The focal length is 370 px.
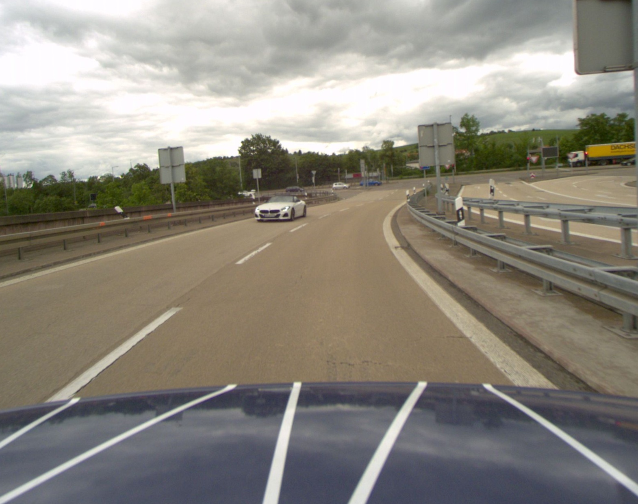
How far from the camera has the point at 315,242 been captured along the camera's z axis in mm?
11690

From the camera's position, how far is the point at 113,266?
8.40m

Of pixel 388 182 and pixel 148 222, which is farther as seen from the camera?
pixel 388 182

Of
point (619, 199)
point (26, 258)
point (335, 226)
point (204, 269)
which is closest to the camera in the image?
point (204, 269)

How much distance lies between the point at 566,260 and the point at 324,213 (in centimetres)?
1842

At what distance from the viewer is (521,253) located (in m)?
6.82

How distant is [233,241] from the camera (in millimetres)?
12033

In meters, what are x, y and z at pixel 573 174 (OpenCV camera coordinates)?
(37.54, -11.72, 56.22)

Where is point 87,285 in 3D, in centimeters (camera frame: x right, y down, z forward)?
(-430, 61, 673)

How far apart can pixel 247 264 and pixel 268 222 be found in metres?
10.8

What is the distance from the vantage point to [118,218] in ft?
41.9

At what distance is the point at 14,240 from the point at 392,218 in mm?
15365

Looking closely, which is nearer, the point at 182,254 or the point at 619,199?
the point at 182,254

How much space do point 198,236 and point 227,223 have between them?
4.74 metres

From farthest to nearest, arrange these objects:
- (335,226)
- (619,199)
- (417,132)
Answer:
(619,199), (335,226), (417,132)

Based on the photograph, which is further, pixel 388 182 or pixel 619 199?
pixel 388 182

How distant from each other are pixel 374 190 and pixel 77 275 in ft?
186

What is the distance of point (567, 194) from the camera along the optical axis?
2911 cm

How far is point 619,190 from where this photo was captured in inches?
1210

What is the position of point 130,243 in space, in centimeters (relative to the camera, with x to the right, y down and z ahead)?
(-608, -30, 1155)

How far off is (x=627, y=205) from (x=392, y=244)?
1469 cm

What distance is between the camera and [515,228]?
10472 mm

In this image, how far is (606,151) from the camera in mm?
72434
